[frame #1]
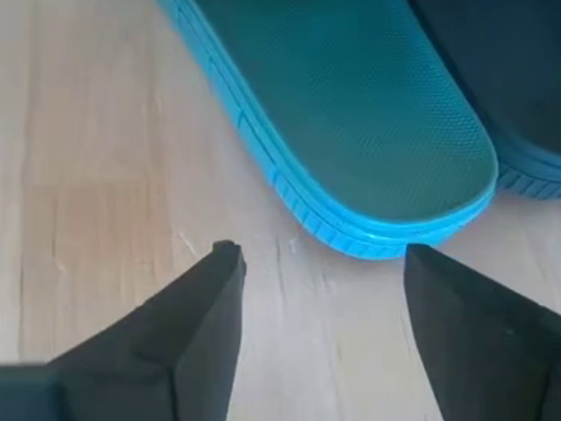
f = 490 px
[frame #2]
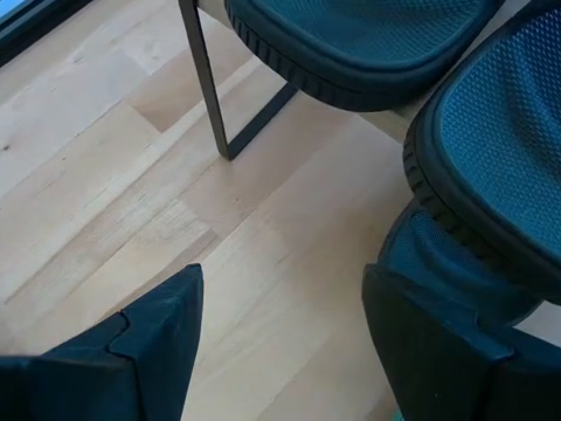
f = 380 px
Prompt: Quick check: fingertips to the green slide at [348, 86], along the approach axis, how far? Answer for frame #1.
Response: About 3.2 inches

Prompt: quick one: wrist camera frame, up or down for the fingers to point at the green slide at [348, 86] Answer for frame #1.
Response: Up

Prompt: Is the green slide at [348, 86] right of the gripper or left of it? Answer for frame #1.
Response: Right

